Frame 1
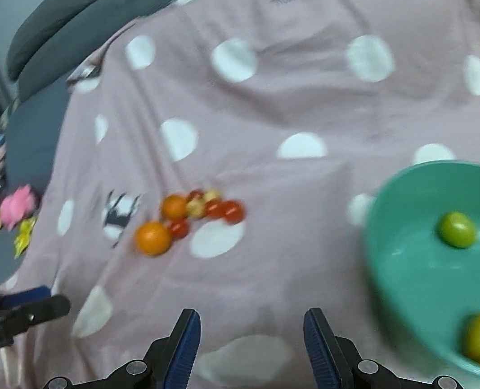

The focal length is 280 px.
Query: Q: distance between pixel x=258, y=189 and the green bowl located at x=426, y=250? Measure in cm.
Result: 23.0 cm
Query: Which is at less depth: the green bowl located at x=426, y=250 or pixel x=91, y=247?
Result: The green bowl located at x=426, y=250
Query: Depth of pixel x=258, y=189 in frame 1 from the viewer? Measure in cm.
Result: 37.9 cm
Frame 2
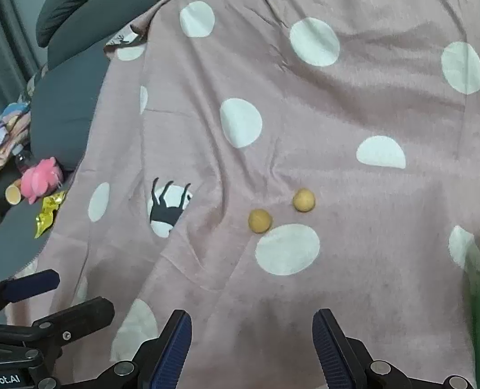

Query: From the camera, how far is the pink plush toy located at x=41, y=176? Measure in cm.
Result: 60.8 cm
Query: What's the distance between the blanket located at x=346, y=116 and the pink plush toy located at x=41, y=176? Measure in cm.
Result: 72.4 cm
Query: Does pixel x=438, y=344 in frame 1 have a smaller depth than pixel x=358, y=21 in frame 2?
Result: Yes
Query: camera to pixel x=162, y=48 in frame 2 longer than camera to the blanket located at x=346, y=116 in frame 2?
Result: Yes
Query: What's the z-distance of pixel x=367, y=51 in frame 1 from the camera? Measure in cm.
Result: 33.4 cm
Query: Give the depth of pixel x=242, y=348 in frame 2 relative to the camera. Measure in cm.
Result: 20.7 cm
